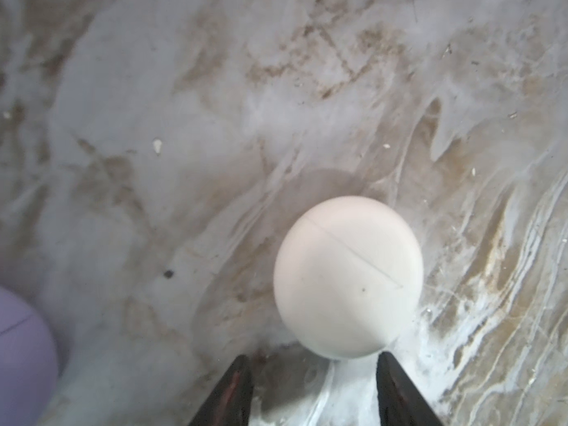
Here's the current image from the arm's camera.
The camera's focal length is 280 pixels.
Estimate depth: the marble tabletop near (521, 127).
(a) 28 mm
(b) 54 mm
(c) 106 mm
(c)
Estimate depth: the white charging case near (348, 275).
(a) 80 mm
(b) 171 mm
(a)
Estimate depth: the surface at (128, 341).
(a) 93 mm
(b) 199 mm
(a)
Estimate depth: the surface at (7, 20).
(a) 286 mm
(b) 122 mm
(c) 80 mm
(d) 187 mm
(c)
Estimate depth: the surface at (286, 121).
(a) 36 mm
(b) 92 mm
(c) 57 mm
(b)
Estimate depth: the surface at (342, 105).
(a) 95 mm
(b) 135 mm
(a)
